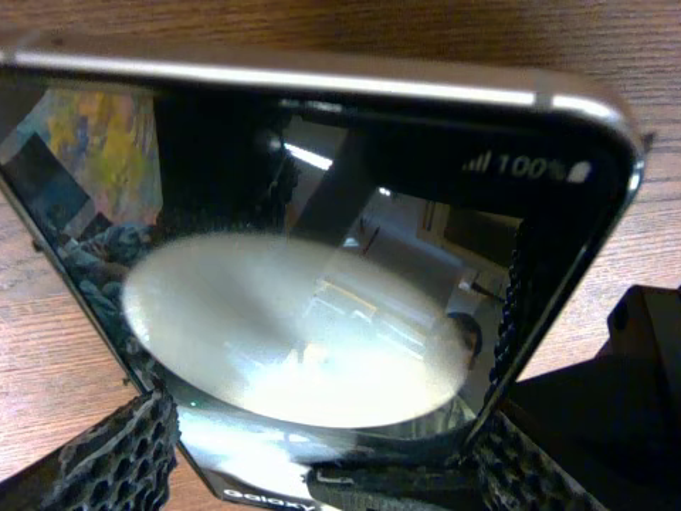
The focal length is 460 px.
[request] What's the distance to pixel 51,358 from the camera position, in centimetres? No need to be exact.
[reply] 15 cm from the camera.
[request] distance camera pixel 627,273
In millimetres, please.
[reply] Around 194 mm.
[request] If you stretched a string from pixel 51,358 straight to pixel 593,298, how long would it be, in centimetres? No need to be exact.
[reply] Straight line: 21 cm.
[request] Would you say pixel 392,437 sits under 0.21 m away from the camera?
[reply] Yes
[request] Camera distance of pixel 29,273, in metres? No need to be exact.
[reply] 0.13 m or so.
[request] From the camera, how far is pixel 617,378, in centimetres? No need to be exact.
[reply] 10 cm, roughly.
